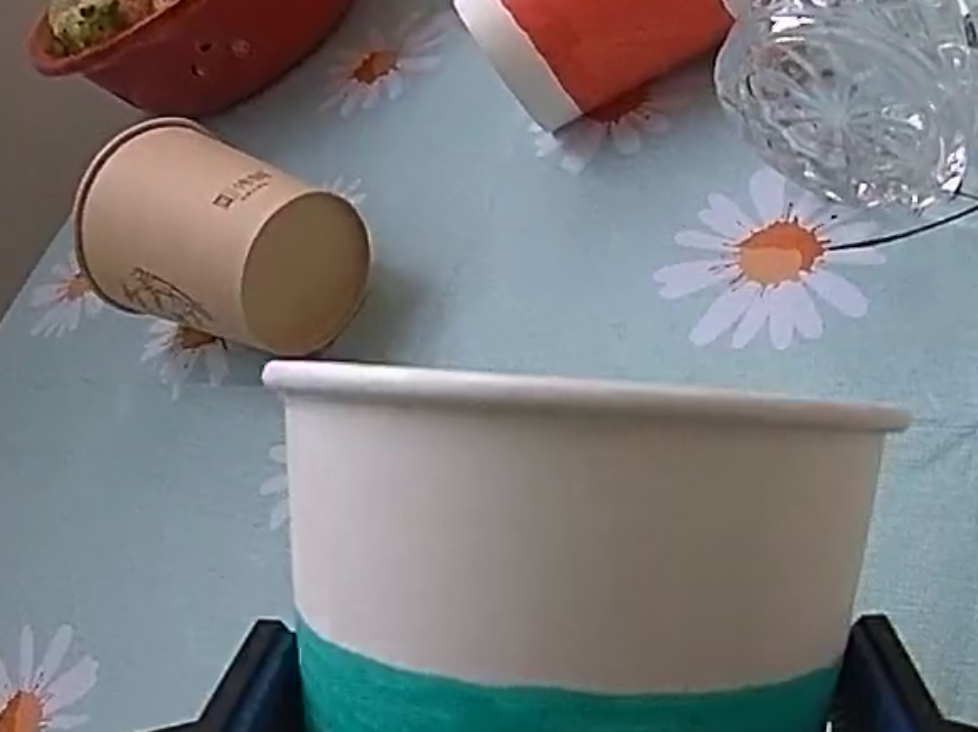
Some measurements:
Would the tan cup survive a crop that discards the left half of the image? no
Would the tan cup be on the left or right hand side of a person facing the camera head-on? right
